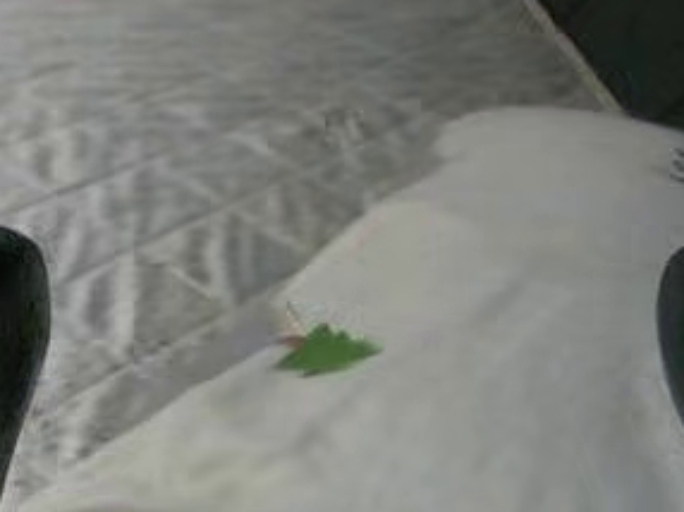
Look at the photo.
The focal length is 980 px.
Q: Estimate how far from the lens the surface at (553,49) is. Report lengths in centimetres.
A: around 115.4 cm
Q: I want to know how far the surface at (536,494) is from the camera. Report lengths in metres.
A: around 0.388 m
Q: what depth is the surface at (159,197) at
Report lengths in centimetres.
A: around 79.2 cm
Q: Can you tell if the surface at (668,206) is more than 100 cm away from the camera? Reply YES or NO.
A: NO
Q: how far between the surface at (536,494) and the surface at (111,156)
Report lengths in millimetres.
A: around 552 mm
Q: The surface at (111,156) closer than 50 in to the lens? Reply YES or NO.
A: YES
